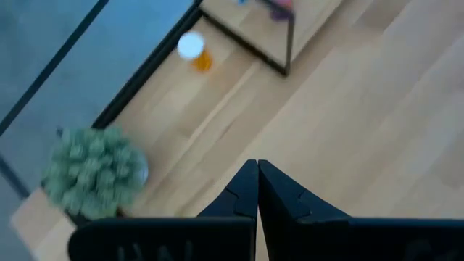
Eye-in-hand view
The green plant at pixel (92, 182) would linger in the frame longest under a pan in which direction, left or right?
Left

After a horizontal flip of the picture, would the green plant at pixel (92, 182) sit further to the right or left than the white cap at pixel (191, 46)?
Right

